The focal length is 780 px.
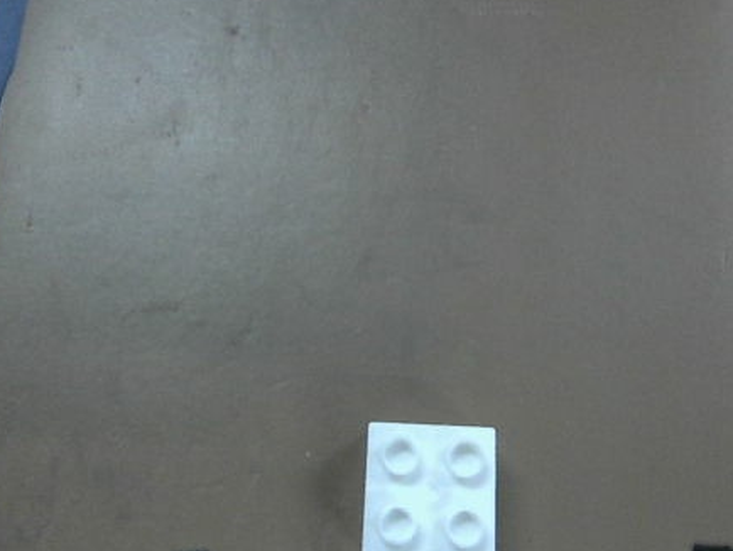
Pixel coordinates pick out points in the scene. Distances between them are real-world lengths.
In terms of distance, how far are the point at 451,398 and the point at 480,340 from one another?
0.060 feet

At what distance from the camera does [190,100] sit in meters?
0.24

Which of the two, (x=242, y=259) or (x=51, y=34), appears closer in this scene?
(x=242, y=259)

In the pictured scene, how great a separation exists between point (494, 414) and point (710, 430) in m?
0.06

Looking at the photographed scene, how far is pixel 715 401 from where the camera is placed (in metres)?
0.21

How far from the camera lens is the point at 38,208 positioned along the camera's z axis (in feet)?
0.76

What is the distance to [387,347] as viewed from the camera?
220 millimetres

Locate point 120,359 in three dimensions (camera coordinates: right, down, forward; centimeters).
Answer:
(-6.8, 2.3, 21.9)

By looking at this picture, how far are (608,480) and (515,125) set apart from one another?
0.354 ft

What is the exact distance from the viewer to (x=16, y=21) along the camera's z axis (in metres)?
0.25

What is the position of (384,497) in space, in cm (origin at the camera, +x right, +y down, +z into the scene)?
(0.4, 5.4, 18.8)

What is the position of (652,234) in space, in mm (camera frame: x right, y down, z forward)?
(85, -12, 229)

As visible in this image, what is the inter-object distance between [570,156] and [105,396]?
0.15 meters

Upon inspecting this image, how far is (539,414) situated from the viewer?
0.703 ft

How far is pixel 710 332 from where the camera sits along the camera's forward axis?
220 mm

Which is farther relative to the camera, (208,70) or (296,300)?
(208,70)

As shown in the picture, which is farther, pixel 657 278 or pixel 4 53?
pixel 4 53

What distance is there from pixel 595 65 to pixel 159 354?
6.27 inches

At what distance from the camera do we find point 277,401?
8.49 inches

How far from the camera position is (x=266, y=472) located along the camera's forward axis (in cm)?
21.0
